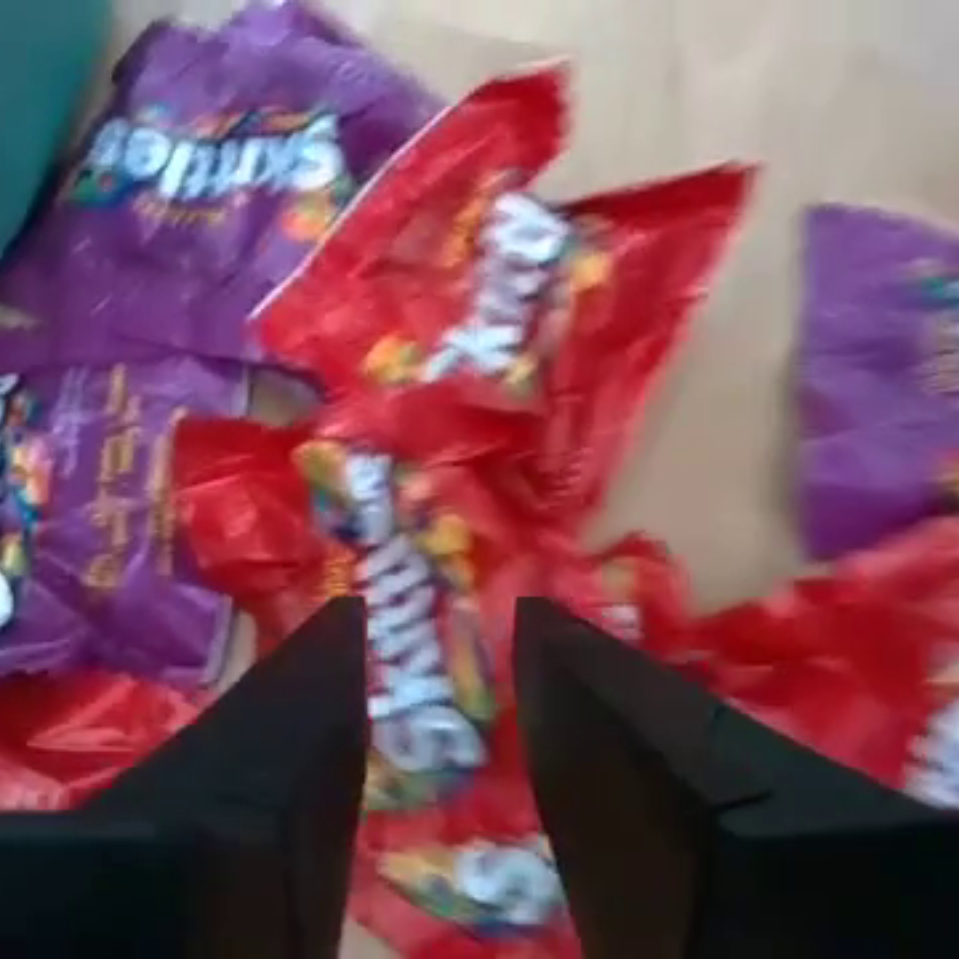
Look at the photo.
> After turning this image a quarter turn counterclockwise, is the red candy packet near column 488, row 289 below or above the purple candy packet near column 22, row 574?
above
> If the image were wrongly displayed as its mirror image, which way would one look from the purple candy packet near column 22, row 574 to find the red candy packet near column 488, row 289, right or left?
left
